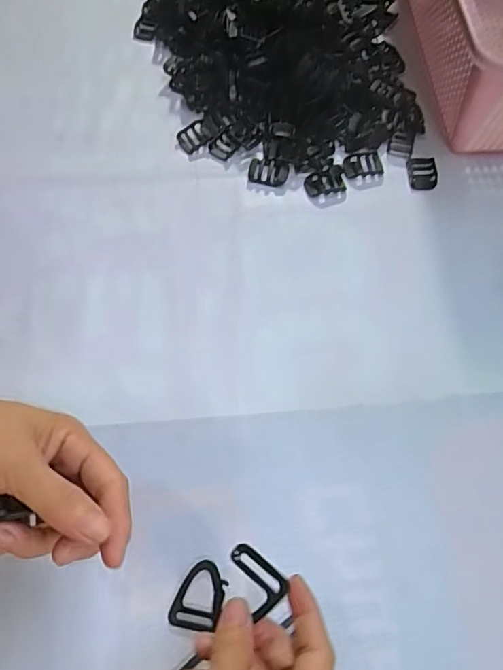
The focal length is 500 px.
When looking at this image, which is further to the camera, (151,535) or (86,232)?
(86,232)

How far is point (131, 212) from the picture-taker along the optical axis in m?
0.48

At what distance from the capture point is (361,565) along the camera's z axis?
0.36 meters

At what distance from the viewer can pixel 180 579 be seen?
35.0cm

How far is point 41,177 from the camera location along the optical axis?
1.674 feet

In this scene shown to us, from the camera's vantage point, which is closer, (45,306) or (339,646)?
(339,646)

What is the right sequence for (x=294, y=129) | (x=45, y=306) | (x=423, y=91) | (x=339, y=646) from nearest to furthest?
(x=339, y=646), (x=45, y=306), (x=294, y=129), (x=423, y=91)

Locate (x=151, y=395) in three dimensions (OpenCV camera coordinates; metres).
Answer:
(-0.082, 0.050, 0.408)

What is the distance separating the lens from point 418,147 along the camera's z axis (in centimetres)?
51.7

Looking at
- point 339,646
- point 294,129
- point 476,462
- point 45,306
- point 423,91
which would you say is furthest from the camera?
point 423,91

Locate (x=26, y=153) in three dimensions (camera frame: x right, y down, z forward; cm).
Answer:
(-24.3, -19.7, 54.1)

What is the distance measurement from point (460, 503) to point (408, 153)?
1.126 ft

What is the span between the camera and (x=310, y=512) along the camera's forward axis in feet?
1.21

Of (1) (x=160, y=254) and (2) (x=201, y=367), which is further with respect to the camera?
(1) (x=160, y=254)

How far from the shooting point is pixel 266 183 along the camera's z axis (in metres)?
0.49

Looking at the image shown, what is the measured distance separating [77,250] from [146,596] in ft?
0.99

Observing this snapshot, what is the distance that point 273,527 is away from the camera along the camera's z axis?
364 millimetres

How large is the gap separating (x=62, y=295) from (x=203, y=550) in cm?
24.9

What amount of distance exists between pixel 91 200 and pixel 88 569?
0.33m

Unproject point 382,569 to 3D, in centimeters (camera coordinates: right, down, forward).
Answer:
(9.3, 16.7, 35.6)

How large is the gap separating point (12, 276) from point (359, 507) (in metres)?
0.36

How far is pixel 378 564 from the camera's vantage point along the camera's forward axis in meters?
0.36

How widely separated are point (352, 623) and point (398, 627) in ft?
0.11
